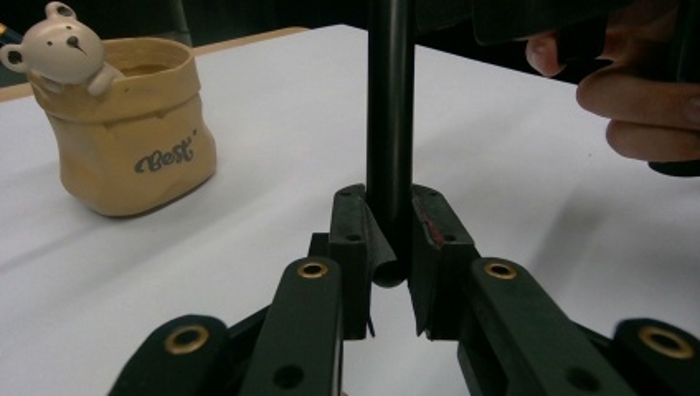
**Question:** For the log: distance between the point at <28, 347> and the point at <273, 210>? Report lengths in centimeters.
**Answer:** 12.2 centimeters

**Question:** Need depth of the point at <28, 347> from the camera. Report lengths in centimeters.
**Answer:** 14.4 centimeters

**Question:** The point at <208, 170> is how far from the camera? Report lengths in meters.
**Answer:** 0.228 meters

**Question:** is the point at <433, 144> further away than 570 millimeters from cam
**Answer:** no

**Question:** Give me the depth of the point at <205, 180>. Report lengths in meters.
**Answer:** 0.236 meters

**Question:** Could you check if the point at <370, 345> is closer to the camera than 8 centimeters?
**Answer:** no

